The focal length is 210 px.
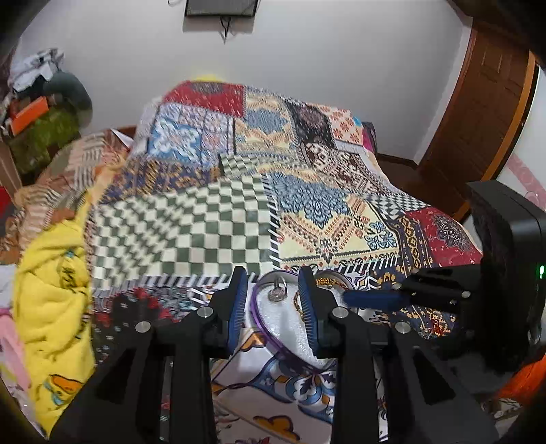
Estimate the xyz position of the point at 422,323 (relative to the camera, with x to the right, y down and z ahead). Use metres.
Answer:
(0.194, 0.135, 0.198)

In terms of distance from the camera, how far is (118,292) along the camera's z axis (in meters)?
0.16

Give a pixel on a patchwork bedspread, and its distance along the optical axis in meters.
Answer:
(324, 191), 0.293 meters

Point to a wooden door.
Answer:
(478, 113)

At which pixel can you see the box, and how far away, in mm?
(290,321), 164 mm

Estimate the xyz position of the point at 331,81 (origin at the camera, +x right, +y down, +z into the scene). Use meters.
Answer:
(0.395, -0.953, 1.173)

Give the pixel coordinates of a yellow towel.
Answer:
(51, 290)

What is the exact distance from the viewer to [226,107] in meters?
0.52

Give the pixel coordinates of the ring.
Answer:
(277, 290)

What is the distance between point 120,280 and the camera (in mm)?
171

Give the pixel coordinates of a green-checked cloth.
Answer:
[177, 225]

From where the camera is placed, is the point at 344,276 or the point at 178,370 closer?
the point at 178,370

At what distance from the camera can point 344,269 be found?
0.23 meters

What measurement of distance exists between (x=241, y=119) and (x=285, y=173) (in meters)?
0.30

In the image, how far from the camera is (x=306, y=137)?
0.56 metres

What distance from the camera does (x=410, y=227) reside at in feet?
0.92

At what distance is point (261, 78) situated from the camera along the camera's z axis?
1.10 m

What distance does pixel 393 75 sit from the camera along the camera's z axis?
1135mm

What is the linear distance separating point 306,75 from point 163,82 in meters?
0.91

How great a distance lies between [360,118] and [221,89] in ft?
4.26

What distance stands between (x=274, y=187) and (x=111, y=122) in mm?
1475

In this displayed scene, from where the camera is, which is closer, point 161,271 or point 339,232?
point 161,271

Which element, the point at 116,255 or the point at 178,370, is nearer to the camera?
the point at 178,370
